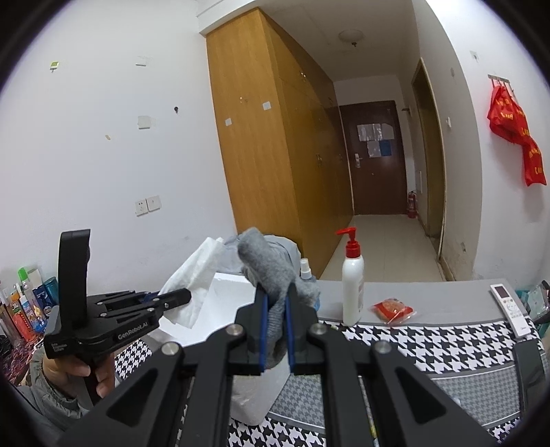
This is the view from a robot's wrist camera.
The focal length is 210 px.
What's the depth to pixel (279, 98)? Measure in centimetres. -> 126.1 centimetres from the camera.
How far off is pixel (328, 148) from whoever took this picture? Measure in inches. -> Depth: 90.5 inches.
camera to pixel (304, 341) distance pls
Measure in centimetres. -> Somewhere near 7.0 centimetres.
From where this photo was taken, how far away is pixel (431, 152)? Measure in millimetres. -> It's 1880 millimetres away.
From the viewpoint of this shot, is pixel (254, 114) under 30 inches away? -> no
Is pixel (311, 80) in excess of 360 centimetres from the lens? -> no
